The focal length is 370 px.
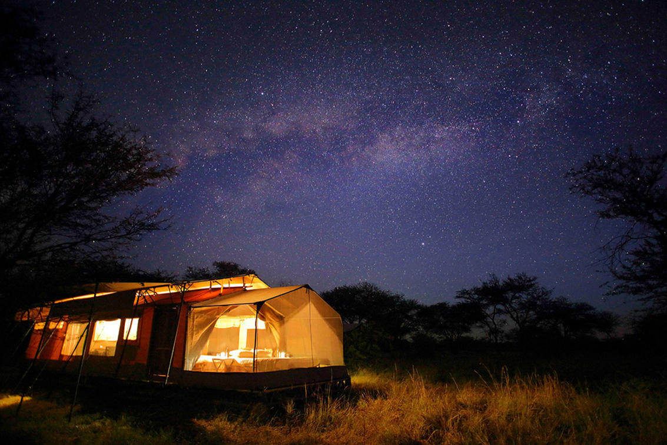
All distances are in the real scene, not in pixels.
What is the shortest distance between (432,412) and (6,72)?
793 cm

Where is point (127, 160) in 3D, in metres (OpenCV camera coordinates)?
(-4.39, -1.31, 7.89)

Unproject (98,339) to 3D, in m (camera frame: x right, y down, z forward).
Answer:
(-7.11, 3.54, 11.21)

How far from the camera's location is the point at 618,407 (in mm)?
5371

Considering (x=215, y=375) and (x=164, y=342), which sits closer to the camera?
(x=215, y=375)

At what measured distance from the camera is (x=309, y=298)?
10.2 meters

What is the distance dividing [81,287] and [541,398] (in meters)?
10.00

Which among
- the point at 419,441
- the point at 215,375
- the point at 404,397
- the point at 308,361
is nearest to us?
the point at 419,441

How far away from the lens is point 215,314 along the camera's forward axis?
9.33 m

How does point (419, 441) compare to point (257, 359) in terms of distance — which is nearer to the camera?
point (419, 441)

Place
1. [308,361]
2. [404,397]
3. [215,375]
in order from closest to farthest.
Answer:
[404,397] → [215,375] → [308,361]

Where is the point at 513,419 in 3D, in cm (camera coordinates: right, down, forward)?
(240, 263, 495)

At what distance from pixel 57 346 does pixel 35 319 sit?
5.79m

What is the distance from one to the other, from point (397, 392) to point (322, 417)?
77.5 inches

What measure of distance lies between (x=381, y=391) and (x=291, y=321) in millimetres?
2877

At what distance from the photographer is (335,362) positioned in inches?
410

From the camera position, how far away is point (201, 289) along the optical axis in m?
10.8

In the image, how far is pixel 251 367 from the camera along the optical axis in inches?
333

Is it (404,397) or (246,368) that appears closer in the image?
(404,397)

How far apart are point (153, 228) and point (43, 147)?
2.47 m

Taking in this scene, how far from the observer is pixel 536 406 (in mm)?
5434

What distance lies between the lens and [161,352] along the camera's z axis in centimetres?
976

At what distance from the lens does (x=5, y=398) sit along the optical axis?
736cm
